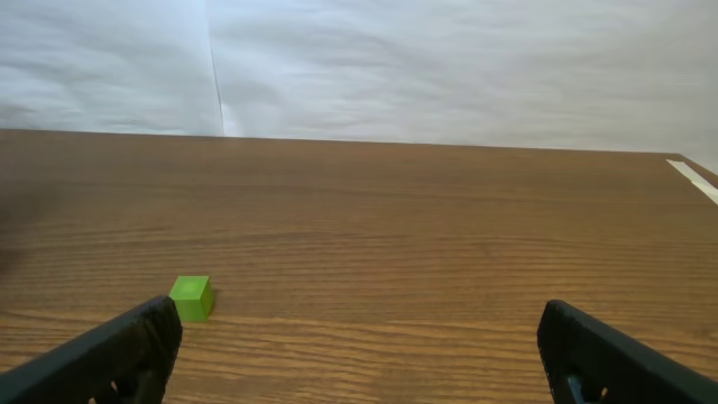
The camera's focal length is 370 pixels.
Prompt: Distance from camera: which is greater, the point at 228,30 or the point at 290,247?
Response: the point at 228,30

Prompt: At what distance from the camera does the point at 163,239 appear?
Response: around 15.6 in

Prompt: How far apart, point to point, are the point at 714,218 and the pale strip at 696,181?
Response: around 4.6 in

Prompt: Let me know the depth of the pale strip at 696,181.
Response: around 21.7 in

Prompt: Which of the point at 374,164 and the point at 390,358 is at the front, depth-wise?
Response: the point at 390,358

